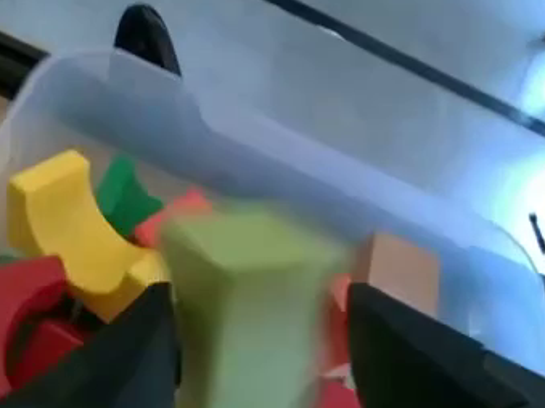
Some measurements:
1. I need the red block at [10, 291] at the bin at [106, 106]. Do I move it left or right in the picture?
right
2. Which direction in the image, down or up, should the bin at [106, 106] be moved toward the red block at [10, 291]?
down
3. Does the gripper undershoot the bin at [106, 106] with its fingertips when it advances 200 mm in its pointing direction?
no
